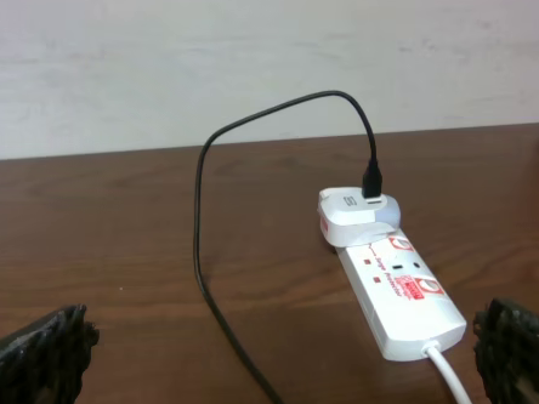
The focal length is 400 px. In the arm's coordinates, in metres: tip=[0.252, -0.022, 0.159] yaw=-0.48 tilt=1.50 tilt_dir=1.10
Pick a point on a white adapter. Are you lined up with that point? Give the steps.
White adapter: pixel (415, 319)
Where the gripper would land if it went straight down: below the image
Error right in the image ≈ 0.092 m
Error up in the image ≈ 0.137 m
Image right, in the arm's axes = (cos(yaw), sin(yaw)) = (cos(-0.48), sin(-0.48)) = (0.887, -0.462)
Image up, in the arm's axes = (-sin(yaw), cos(yaw)) = (0.462, 0.887)
Move = error right × image right + error up × image up = 0.092 × (0.887, -0.462) + 0.137 × (0.462, 0.887) = (0.145, 0.079) m
Goal = tip + move = (0.252, -0.022) + (0.145, 0.079) = (0.397, 0.057) m
Length of the move = √(0.145² + 0.079²) = 0.165 m
Lined up (within 0.02 m)? 0.165 ≥ 0.02, so no
